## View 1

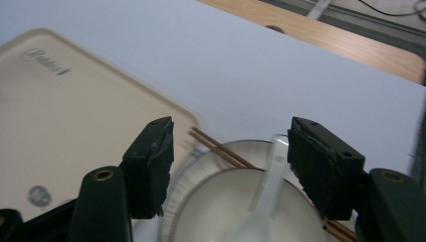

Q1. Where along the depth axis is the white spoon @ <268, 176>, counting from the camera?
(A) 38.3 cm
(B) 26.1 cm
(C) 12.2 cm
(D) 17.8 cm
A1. (D)

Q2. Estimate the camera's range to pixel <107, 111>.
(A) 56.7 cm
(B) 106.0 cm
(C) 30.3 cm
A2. (C)

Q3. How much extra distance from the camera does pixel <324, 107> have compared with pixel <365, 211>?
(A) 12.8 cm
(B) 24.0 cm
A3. (B)

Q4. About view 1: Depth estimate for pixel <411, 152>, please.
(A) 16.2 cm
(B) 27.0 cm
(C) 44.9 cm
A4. (B)

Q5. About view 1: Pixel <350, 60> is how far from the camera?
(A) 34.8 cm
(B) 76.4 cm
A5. (A)

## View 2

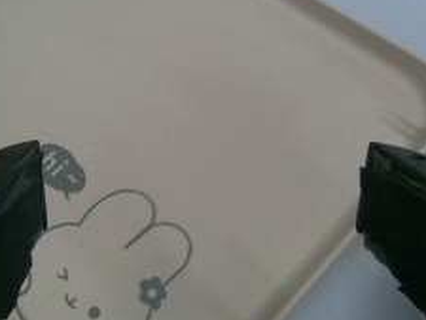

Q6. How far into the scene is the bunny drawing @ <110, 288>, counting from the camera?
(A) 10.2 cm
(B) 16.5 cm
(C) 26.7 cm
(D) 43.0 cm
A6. (B)

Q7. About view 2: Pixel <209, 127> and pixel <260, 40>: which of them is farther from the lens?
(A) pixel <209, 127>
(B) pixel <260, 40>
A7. (B)

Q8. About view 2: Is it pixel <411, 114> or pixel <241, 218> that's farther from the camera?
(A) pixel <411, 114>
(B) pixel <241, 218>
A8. (A)

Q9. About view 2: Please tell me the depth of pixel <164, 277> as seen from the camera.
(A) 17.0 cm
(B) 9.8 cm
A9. (A)

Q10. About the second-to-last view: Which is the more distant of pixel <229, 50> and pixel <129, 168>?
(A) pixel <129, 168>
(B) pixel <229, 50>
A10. (B)

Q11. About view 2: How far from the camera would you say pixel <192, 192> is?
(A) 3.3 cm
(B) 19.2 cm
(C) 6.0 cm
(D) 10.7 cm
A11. (B)

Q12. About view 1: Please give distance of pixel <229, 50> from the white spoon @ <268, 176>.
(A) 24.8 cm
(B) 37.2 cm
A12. (A)

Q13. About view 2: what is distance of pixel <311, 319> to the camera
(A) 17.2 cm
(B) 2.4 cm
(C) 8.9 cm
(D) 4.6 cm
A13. (A)

